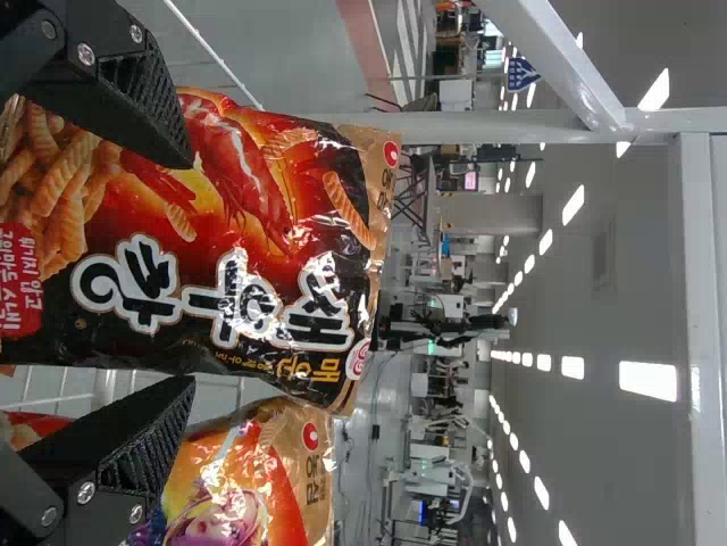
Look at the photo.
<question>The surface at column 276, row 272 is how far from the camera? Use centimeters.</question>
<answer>22.2 centimeters, roughly.</answer>
